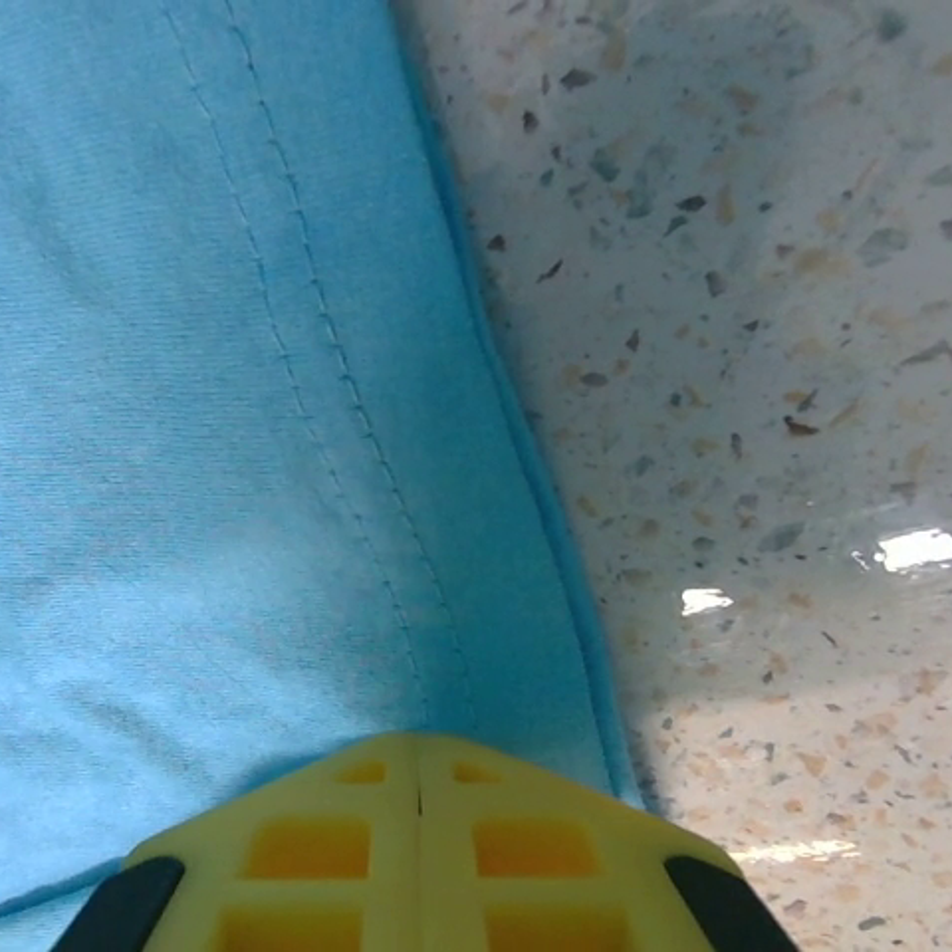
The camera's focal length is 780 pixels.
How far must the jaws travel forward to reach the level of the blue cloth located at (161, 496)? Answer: 22 mm along the approach axis.
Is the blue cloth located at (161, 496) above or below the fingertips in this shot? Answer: In the shot, the blue cloth located at (161, 496) is above the fingertips.
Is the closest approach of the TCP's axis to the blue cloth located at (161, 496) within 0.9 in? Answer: no
